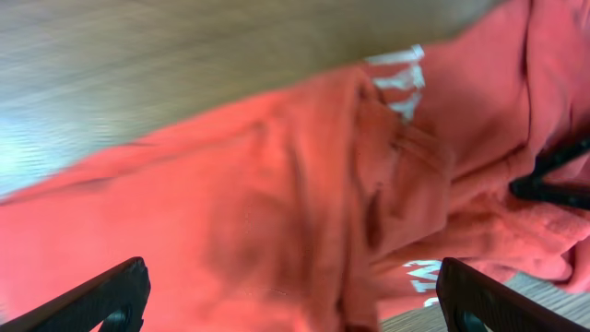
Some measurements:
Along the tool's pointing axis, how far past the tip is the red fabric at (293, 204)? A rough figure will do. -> 8 centimeters
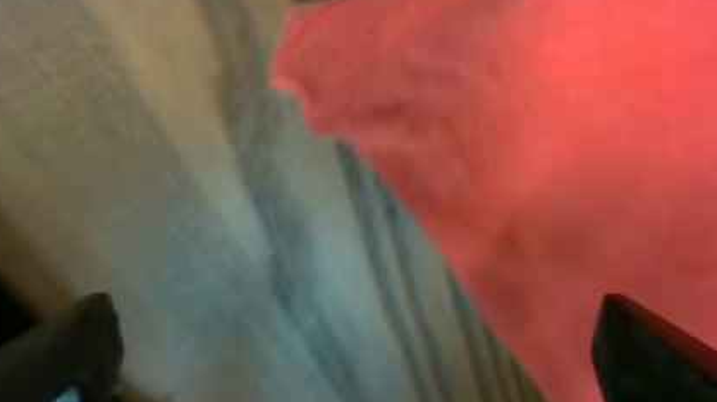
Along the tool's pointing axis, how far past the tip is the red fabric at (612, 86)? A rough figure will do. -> 5 centimeters
